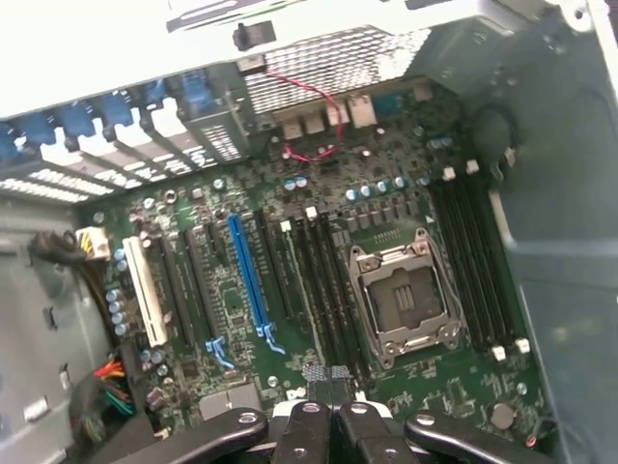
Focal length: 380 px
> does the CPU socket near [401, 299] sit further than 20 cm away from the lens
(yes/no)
Yes
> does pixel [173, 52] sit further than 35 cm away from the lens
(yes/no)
No
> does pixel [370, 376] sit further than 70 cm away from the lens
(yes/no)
No
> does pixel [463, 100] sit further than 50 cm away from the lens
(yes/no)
No
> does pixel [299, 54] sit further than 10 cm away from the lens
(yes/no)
Yes
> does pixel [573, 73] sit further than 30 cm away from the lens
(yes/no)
No
